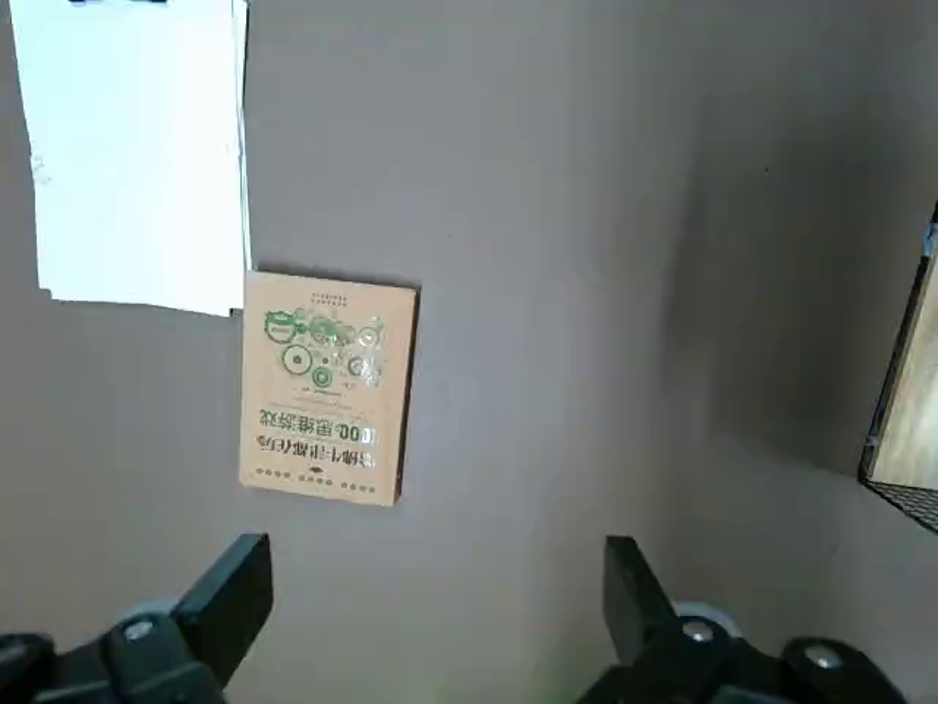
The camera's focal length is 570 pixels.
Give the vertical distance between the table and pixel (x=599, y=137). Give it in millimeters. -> 0
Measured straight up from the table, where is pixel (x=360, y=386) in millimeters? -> 15
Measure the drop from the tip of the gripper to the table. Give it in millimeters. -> 423
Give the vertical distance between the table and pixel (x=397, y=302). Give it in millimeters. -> 15
